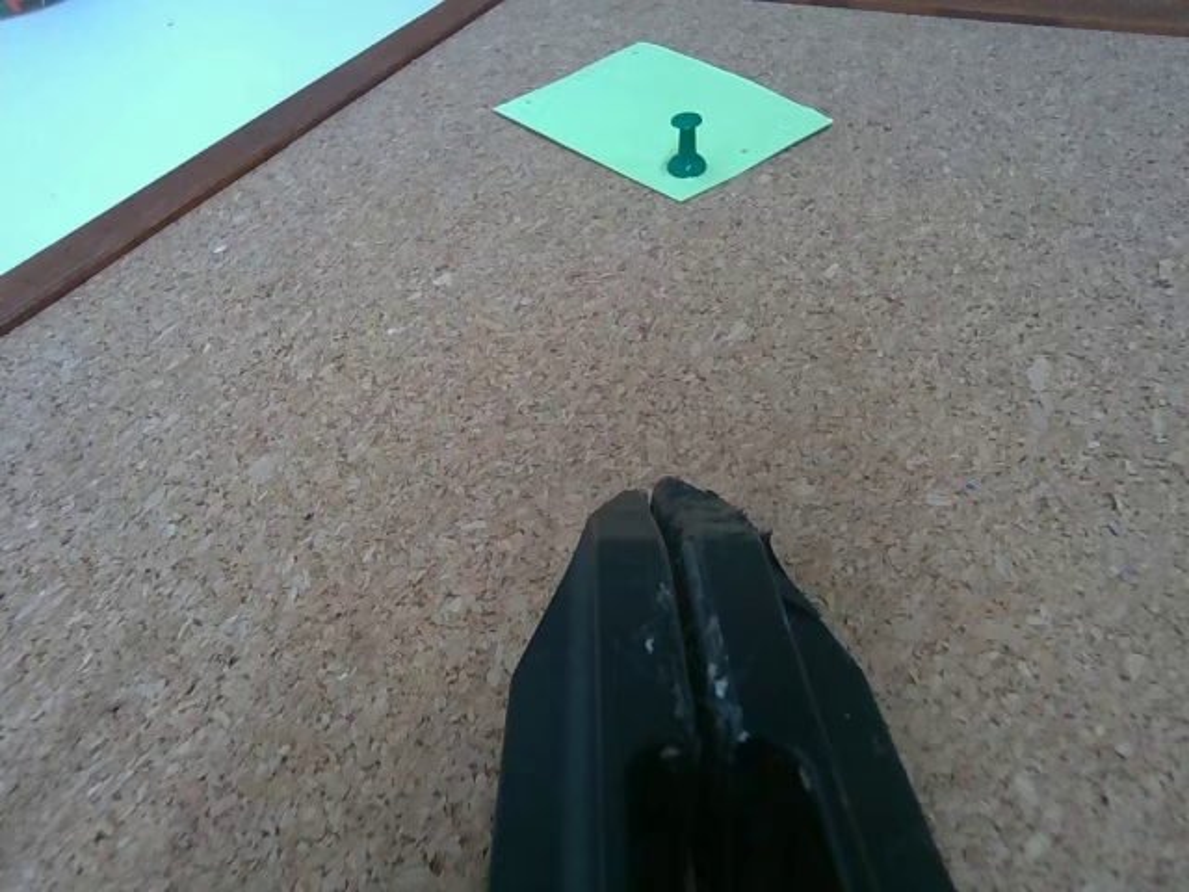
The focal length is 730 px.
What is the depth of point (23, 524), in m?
0.119
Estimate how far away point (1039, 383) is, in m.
0.117
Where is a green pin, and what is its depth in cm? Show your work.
Pixel: (686, 151)
Edges: (687, 112), (687, 177)
Apparent size = 177 − 112 = 65 px
Actual size ≈ 1.5 cm
Depth = focal length × actual size ÷ apparent size = 730 × 1.5 ÷ 65 = 16.8 cm
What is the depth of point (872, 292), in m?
0.135
